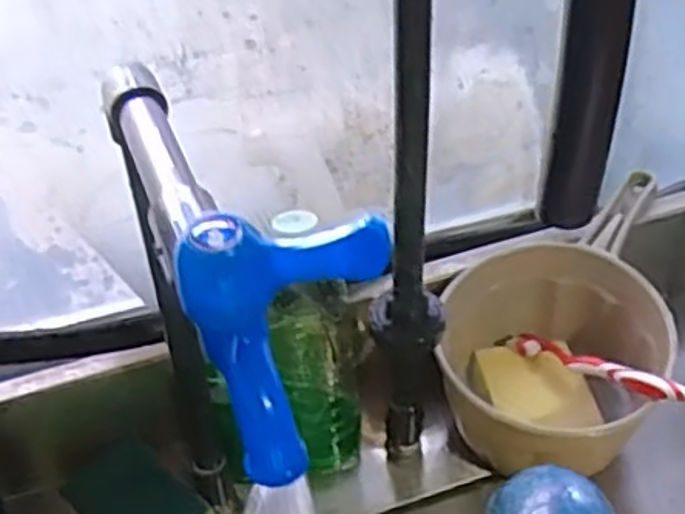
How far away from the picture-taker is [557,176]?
0.288 m

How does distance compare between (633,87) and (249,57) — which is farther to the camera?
(633,87)

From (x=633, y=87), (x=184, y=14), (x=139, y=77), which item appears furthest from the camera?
(x=633, y=87)

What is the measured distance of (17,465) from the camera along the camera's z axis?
0.705 m

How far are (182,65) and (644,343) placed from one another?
40.9 centimetres

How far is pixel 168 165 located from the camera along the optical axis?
1.204 feet

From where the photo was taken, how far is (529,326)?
2.400ft

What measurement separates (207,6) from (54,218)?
21.2 centimetres

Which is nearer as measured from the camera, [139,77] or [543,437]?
[139,77]

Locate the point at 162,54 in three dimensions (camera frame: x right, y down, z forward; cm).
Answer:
(-13.3, -15.0, 65.3)

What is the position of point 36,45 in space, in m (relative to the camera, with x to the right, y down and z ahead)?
(-0.217, -0.150, 0.626)

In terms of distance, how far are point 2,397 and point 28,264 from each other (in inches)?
5.67

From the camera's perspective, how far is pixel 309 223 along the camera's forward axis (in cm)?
58.8

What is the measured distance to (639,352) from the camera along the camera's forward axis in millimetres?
675

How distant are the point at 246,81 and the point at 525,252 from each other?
261 millimetres

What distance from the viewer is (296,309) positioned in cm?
61.2

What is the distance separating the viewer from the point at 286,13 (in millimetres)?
672

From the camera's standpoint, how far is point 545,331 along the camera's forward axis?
0.728 metres

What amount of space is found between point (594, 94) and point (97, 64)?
467 mm

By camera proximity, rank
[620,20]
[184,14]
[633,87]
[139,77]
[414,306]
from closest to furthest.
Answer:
[620,20] < [139,77] < [414,306] < [184,14] < [633,87]

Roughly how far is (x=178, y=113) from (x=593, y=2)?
18.83 inches

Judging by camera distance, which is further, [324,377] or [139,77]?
[324,377]

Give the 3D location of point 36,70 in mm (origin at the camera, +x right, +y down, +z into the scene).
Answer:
(-222, -135, 638)
